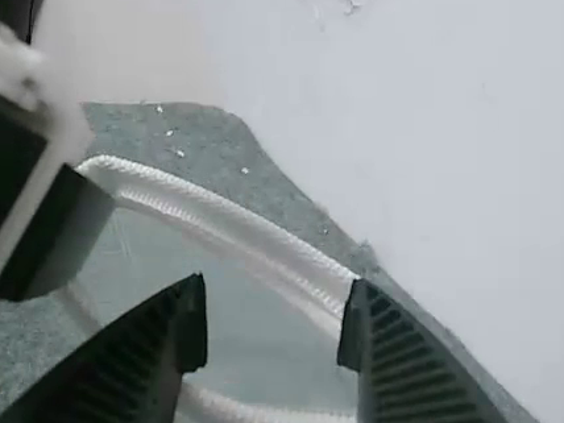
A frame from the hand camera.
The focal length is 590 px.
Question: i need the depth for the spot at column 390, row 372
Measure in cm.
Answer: Depth: 9.9 centimetres.

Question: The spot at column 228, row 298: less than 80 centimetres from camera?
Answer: Yes

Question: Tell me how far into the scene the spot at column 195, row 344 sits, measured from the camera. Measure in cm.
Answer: Roughly 12.4 centimetres.

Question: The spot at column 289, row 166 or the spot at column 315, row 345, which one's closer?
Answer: The spot at column 315, row 345 is the nearer one.

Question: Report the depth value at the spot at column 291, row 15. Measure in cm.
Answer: Around 57.3 centimetres.

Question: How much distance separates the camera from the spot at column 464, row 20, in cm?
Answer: It's about 44.8 centimetres away.

